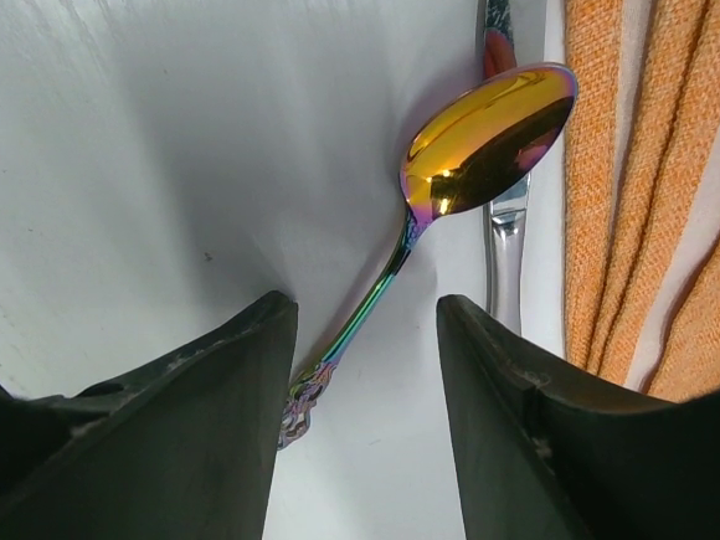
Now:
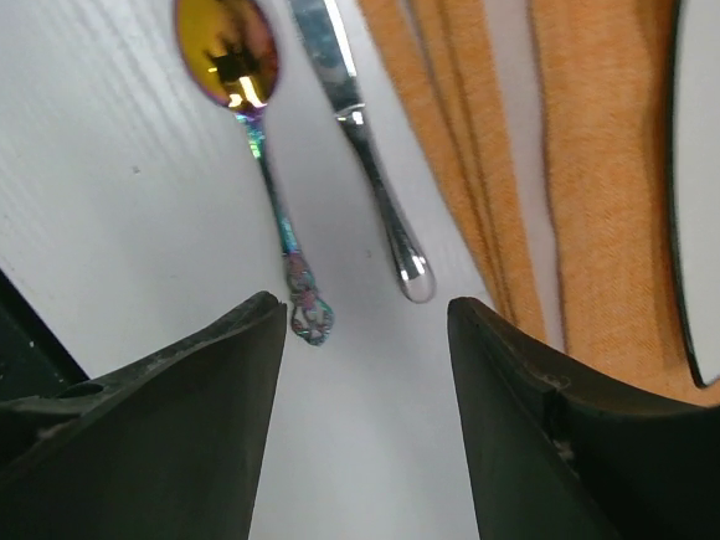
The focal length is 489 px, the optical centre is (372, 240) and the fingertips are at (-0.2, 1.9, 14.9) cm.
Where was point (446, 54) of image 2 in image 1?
[651, 171]
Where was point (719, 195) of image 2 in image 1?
out of view
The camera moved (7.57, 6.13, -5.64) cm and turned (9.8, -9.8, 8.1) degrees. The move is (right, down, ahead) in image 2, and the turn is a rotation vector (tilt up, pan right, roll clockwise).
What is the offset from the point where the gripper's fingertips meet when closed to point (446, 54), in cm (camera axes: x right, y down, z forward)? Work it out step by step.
In image 1: (651, 171)
Lens distortion: small
Without the rotation = (651, 171) rotated by (-9.8, 9.8, -8.1) degrees = (760, 203)
Shift in x = 760 − 446 = 314 px
Pixels from centre = 760 − 372 = 388 px
Depth = (focal length × move right − pixels from centre × move ahead) ÷ shift = (489 × 7.57 − 388 × (-5.64)) ÷ 314 = (3701.73 − (-2188.32)) ÷ 314 = 5890.05 ÷ 314 = 18.8 cm
Right of the camera = (x − centre x) × depth ÷ focal length = (446 − 372) × 18.8 ÷ 489 = 2.8 cm
Down from the camera = (y − centre y) × depth ÷ focal length = (54 − 240) × 18.8 ÷ 489 = -7.2 cm
From the fingertips = (right, down, depth) − fingertips = (2.8, -7.2, 18.8) − (-0.2, 1.9, 14.9) = (3.0, -9.1, 3.9) cm
Between the fingers? no
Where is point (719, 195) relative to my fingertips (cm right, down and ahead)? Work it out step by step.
In image 1: out of view, so can't triangulate
Depth by eye ≈ 22.8 cm
Right of the camera ≈ 16.4 cm
Down from the camera ≈ -2.1 cm
From the fingertips = (right, down, depth) − fingertips = (16.4, -2.1, 22.8) − (-0.2, 1.9, 14.9) = (16.6, -4.0, 7.9) cm
Between the fingers? no
